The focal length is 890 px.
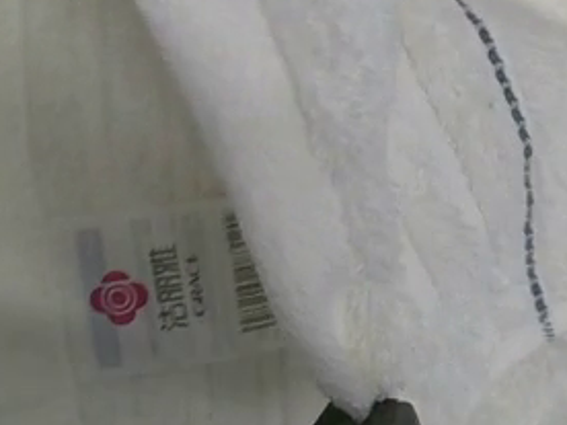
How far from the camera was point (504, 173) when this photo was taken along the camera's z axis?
0.589 feet

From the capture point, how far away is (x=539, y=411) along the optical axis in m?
0.19

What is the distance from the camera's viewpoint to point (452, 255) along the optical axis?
174 mm

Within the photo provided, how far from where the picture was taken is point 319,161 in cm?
16.1

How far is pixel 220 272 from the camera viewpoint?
169 mm

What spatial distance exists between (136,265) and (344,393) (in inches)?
1.72

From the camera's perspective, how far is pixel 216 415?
174 mm

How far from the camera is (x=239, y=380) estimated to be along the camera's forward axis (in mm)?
174

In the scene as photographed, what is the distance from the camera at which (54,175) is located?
15.9 centimetres

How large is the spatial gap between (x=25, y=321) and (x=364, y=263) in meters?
0.06

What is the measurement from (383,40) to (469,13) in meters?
0.02

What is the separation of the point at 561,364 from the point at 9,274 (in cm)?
11.6

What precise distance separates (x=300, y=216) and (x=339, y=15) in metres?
0.04

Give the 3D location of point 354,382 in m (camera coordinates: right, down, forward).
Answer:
(0.013, 0.031, 0.158)

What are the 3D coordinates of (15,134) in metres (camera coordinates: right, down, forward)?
(-0.043, -0.012, 0.157)

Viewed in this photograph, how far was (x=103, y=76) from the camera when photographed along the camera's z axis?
0.16 m

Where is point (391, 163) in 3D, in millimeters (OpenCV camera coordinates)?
(21, -9, 167)
